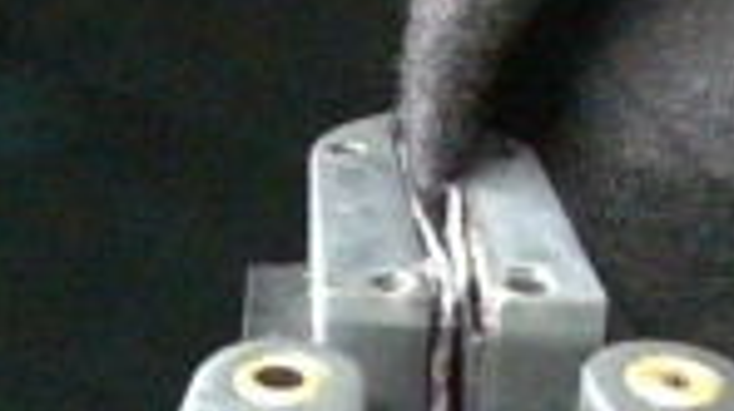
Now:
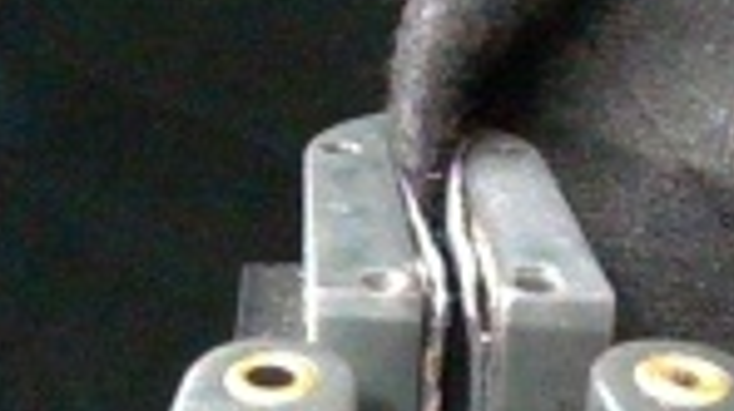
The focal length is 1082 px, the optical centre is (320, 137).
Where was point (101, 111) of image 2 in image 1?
[152, 132]
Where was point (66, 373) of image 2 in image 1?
[120, 384]
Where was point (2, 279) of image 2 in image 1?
[61, 293]
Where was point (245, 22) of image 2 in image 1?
[282, 48]
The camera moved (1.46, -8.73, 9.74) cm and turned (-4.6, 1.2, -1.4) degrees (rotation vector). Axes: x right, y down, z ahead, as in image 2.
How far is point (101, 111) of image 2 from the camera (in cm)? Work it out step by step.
Same point in image 1: (152, 132)
Lens distortion: small
Corrected for the turn = (152, 132) rotated by (4.6, -1.2, 1.4) degrees = (129, 40)
Disparity in y = 40 - 111 = -71 px
Pixels from centre = 40 - 137 = -97 px
Depth = (focal length * move down - pixels from centre * move ahead) / disparity = (1082 * (-8.73) - (-97) * 9.74) / (-71) = (-9445.86 - (-944.78)) / (-71) = -8501.08 / (-71) = 119.7 cm
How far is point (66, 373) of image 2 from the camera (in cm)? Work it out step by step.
Same point in image 1: (120, 384)
Lens distortion: small
Corrected for the turn = (120, 384) rotated by (4.6, -1.2, 1.4) degrees = (95, 290)
Disparity in y = 290 - 373 = -83 px
Pixels from centre = 290 - 137 = 153 px
Depth = (focal length * move down - pixels from centre * move ahead) / disparity = (1082 * (-8.73) - 153 * 9.74) / (-83) = (-9445.86 - 1490.22) / (-83) = -10936.08 / (-83) = 131.8 cm
